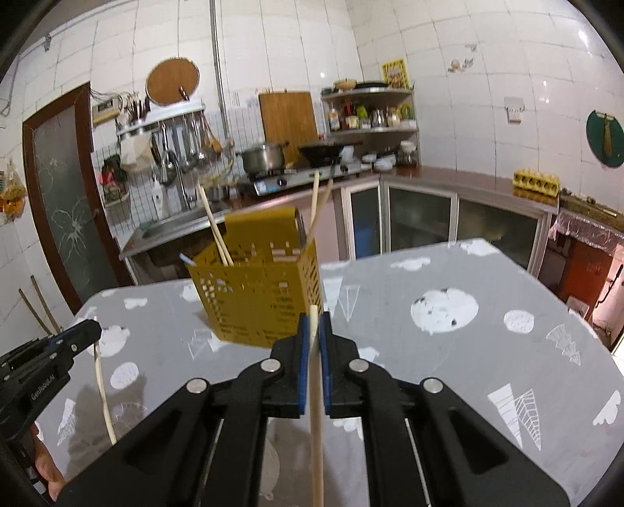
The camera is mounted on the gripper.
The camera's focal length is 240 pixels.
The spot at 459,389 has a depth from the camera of 8 inches.
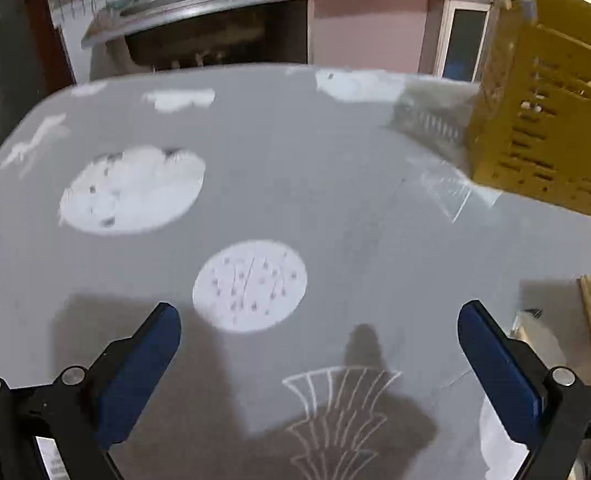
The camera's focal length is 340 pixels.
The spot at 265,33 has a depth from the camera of 35 inches.
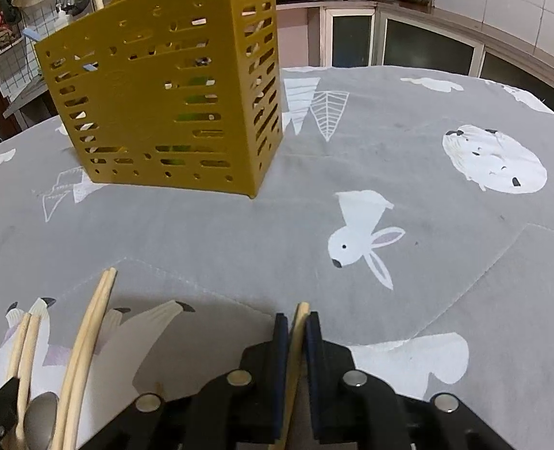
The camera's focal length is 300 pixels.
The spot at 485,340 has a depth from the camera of 4 inches.
